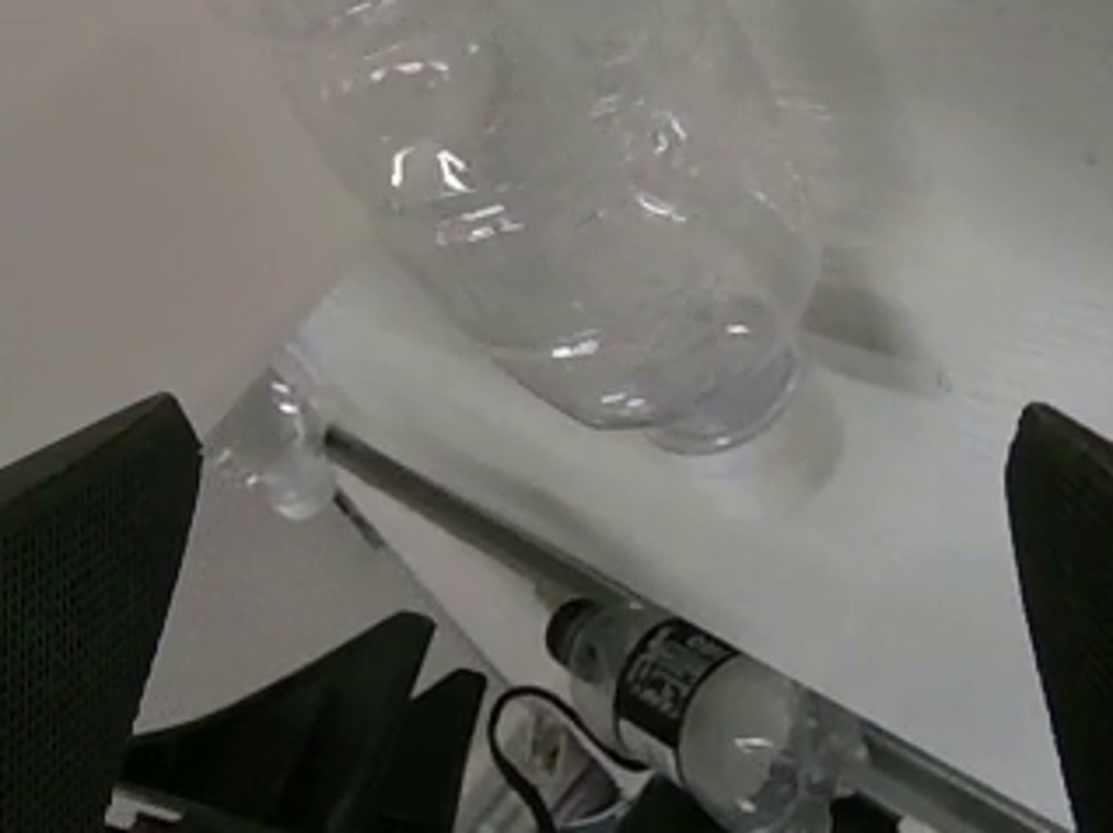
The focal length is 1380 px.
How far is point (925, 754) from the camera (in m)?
0.433
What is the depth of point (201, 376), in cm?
23.9
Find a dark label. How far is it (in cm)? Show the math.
Position in the image: (677, 656)
Endpoints: (634, 727), (699, 632)
Span in the image = √((699 − 634)² + (727 − 632)²) = 115 px
Real span ≈ 4.3 cm
Distance from the camera = focal length × real span ÷ span in the image = 1380 × 4.3 ÷ 115 = 51.6 cm
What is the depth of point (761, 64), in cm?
21.9
